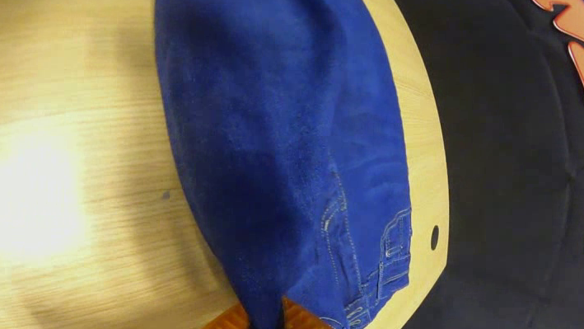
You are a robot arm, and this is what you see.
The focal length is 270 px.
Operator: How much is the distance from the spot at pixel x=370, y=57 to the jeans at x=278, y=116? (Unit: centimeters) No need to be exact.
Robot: About 21 centimeters.
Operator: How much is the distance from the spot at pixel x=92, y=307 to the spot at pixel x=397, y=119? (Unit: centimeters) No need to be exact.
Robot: About 37 centimeters.
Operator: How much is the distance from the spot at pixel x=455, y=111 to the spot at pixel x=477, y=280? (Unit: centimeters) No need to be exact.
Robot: About 45 centimeters.
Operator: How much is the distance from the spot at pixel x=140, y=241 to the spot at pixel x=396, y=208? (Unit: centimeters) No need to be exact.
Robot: About 27 centimeters.
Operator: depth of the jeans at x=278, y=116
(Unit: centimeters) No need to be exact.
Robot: About 16 centimeters.
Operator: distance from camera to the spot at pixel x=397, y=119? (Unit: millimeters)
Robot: About 322 millimeters.
